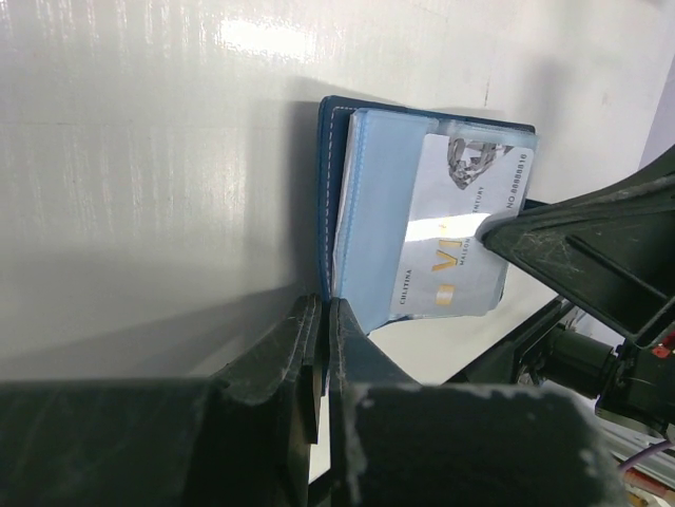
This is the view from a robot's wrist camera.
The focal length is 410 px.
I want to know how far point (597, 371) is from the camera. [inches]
around 16.5 inches
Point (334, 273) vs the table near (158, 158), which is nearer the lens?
the table near (158, 158)
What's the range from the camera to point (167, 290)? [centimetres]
around 11.7 centimetres
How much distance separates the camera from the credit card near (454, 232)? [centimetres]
around 18.3 centimetres
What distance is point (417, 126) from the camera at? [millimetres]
around 146 millimetres
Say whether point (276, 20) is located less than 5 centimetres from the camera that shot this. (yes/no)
no
